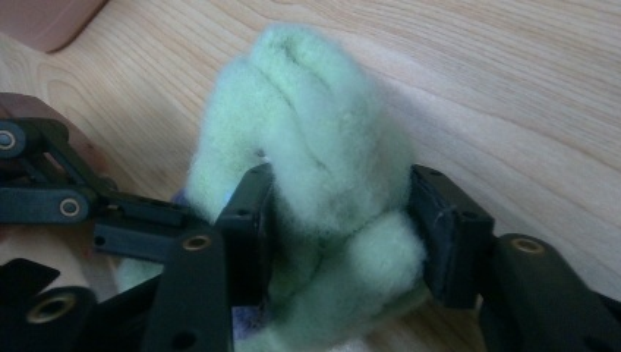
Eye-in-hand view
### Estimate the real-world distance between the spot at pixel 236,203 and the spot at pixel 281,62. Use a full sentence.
The segment joining the spot at pixel 236,203 and the spot at pixel 281,62 has a length of 4.1 centimeters.

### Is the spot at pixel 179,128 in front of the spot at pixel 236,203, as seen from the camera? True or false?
false

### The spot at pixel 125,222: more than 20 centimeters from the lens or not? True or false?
false

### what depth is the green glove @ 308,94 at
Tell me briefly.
The depth of the green glove @ 308,94 is 8.1 centimeters.

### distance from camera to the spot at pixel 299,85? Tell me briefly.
The depth of the spot at pixel 299,85 is 8.3 centimeters.

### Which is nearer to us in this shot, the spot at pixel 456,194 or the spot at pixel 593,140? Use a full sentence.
In the comparison between the spot at pixel 456,194 and the spot at pixel 593,140, the closer to the camera is the spot at pixel 456,194.

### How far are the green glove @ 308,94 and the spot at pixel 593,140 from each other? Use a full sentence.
The 3D distance between the green glove @ 308,94 and the spot at pixel 593,140 comes to 9.0 centimeters.

